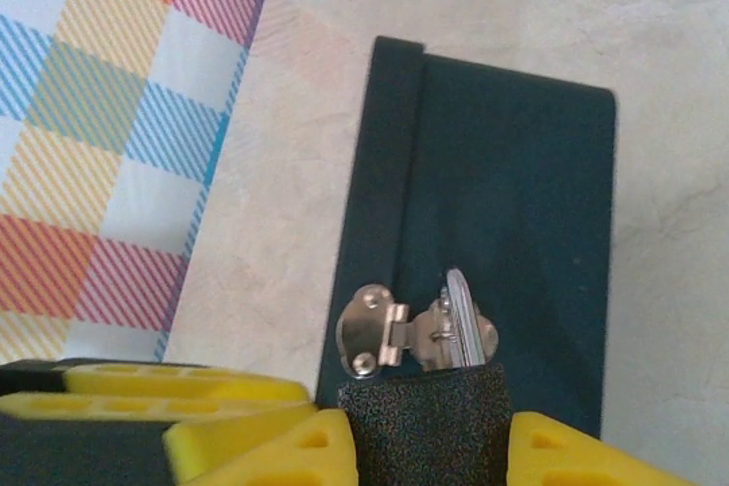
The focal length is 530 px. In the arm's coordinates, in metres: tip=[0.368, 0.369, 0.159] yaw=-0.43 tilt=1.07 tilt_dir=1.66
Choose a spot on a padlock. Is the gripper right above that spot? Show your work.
Padlock: at (421, 412)
Going straight down, the gripper lands at: (697, 456)
Error right in the image: about 0.001 m
Error up in the image: about 0.005 m
Image right, in the arm's axes = (cos(yaw), sin(yaw)) = (cos(-0.43), sin(-0.43)) = (0.909, -0.417)
Image up, in the arm's axes = (-sin(yaw), cos(yaw)) = (0.417, 0.909)
Move = error right * image right + error up * image up = 0.001 * (0.909, -0.417) + 0.005 * (0.417, 0.909) = (0.003, 0.004) m
Target = tip + move = (0.368, 0.369) + (0.003, 0.004) = (0.371, 0.373) m
Distance to move = sqrt(0.003^2 + 0.004^2) = 0.005 m
Lined up (within 0.02 m)? 0.005 < 0.02, so yes
